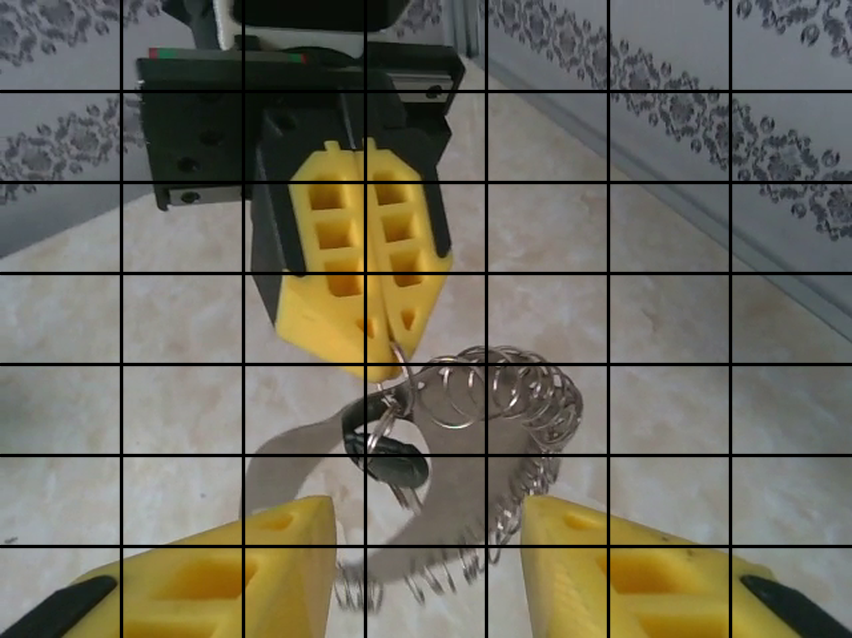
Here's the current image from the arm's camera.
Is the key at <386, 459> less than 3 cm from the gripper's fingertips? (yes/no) No.
